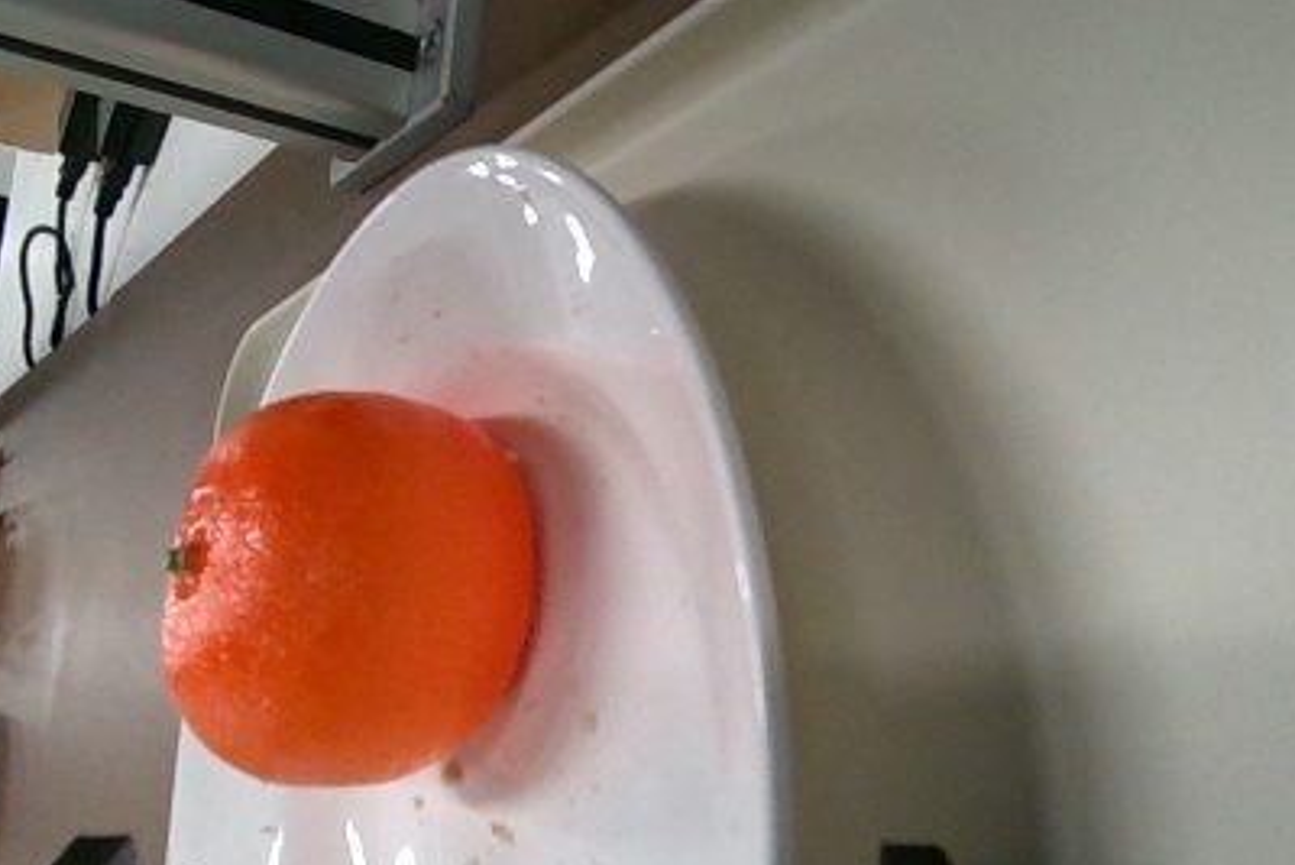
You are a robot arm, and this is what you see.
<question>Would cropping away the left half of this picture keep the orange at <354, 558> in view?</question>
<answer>no</answer>
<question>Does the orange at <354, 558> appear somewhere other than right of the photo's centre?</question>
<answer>yes</answer>
